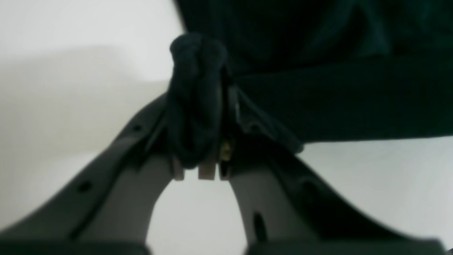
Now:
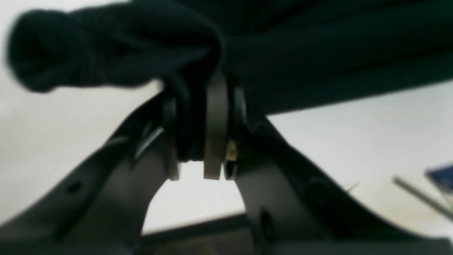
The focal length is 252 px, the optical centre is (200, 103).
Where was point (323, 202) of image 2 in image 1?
on the gripper
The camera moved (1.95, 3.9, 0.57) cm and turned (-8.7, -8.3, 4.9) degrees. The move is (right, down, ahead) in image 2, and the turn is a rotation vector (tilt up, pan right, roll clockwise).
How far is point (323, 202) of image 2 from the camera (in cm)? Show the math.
In image 1: it moves with the camera, so can't triangulate
Depth ≈ 5.6 cm
